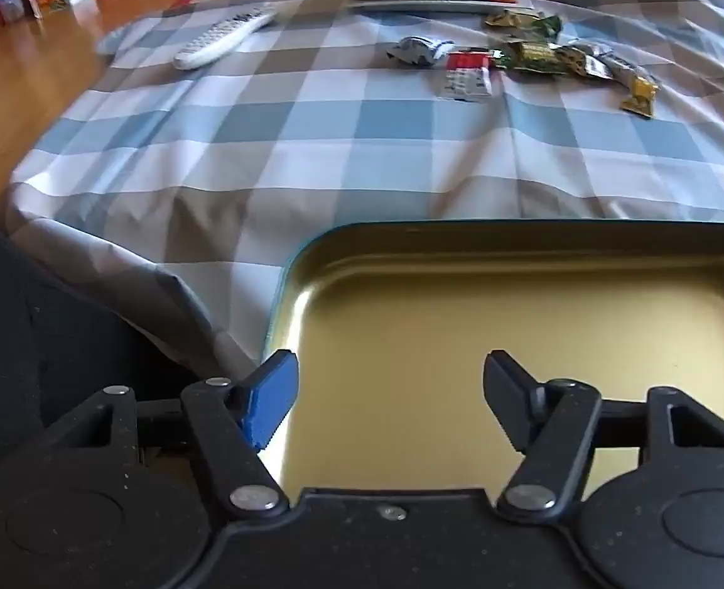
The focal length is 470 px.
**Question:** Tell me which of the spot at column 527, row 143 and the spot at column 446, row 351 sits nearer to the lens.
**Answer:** the spot at column 446, row 351

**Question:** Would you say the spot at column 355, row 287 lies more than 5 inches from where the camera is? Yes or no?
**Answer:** yes

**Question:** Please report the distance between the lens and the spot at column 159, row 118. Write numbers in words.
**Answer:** sixteen inches

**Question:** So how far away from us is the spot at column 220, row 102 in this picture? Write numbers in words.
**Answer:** sixteen inches

